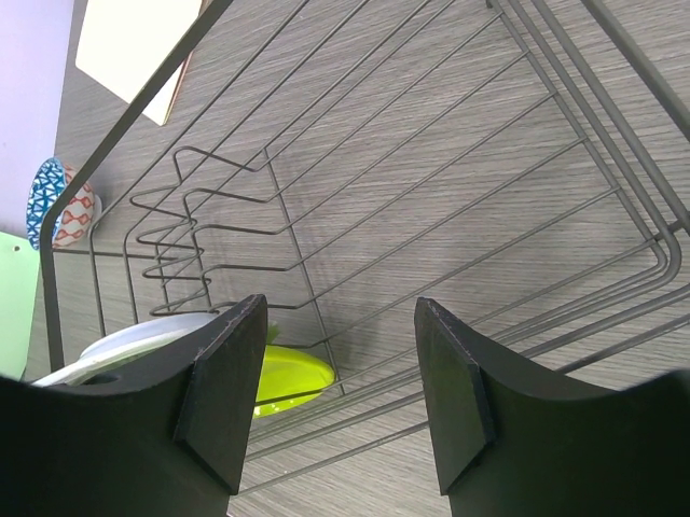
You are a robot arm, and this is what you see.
(1) What's the horizontal offset of the lime-green plate at (291,372) from the tool tip in this view? (in inches) Digits only. Use signs: + is right.
Solution: -1.2
(2) Relative to my fingertips, how far to the side is the dish rack at (356,189)? (in inches) Digits only. Use signs: + is right.
Solution: +0.4
(3) In this picture, how far from the camera is the dish rack at (356,189)? (in inches) Digits only.
Solution: 12.3
(4) tcp to the lime-green plate at (291,372) along the approach axis, how far
(in inches) Digits only.
Solution: 1.0
